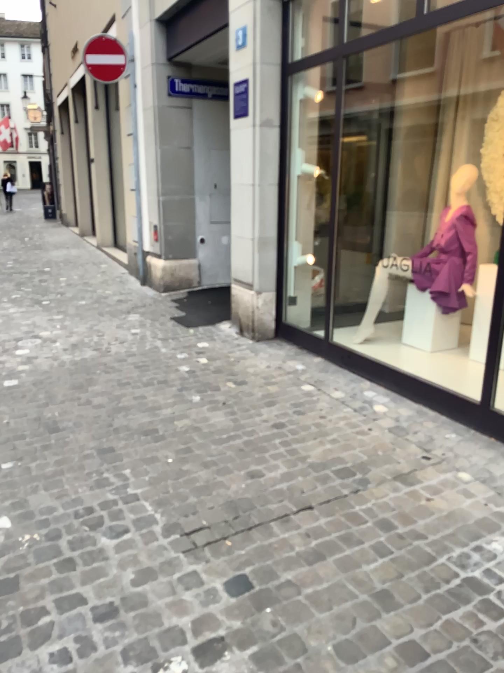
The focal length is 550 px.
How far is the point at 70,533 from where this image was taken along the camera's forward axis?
7.36 ft

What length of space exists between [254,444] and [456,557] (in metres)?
1.20

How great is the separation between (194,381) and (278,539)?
1.85m

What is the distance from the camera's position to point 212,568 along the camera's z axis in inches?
79.6

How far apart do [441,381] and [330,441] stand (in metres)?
1.00

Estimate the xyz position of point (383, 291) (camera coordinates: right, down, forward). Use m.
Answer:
(1.06, -0.30, 4.43)

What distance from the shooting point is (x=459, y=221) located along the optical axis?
4113 millimetres

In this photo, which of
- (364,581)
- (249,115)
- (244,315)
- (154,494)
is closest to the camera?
(364,581)

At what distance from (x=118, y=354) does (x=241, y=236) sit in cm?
142

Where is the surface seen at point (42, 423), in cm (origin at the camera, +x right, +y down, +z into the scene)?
(-125, 56, 329)

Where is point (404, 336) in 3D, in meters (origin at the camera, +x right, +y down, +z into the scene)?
(1.22, 0.06, 4.39)

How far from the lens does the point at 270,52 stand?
4.31 m

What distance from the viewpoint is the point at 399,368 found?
3.68 m

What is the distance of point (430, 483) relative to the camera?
8.33 ft

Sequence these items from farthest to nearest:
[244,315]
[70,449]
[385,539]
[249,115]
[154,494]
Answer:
[244,315] → [249,115] → [70,449] → [154,494] → [385,539]

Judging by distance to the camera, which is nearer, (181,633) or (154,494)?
(181,633)

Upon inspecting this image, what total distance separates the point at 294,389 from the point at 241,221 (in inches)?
64.9

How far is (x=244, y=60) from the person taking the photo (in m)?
4.34

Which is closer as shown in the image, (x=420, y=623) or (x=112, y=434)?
(x=420, y=623)

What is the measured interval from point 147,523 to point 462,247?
3063mm

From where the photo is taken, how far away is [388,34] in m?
3.39

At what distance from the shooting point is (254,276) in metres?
4.72

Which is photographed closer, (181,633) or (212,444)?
(181,633)
